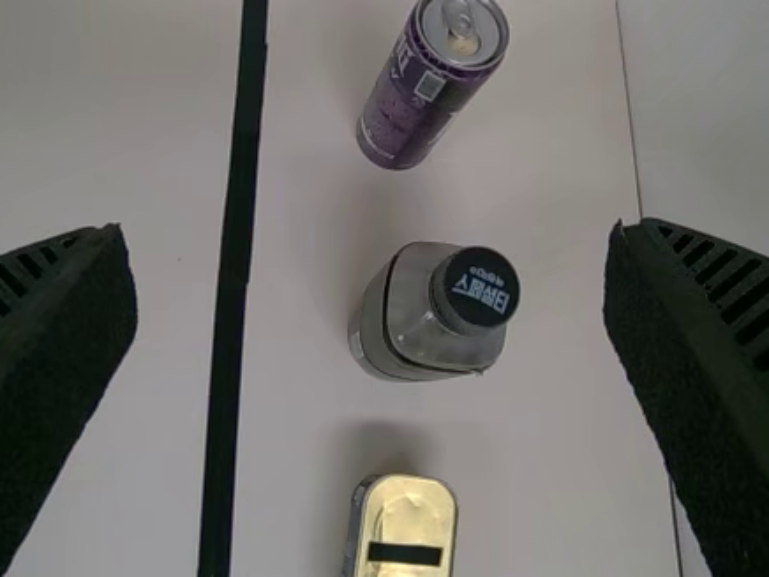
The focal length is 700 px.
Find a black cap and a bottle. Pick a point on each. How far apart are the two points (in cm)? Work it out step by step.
Black cap: at (475, 286), depth: about 31.8 cm
Bottle: at (431, 316), depth: about 33.2 cm
Offset across the image: about 2.6 cm
Depth offset = 33.2 - 31.8 = 1.4 cm
Distance = sqrt(offset across the image^2 + depth offset^2) = sqrt(2.6^2 + 1.4^2) = 3.0 cm
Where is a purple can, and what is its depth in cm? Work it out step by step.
Location: (450, 46)
Edges: (394, 49), (463, 104)
Span in pixels = sqrt((463 - 394)^2 + (104 - 49)^2) = 88 px
Actual span: about 5.1 cm
Depth = focal length * actual span / span in pixels = 700 * 5.1 / 88 = 40.6 cm
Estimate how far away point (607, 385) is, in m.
0.50
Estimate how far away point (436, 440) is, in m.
0.46
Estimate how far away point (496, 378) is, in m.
0.48
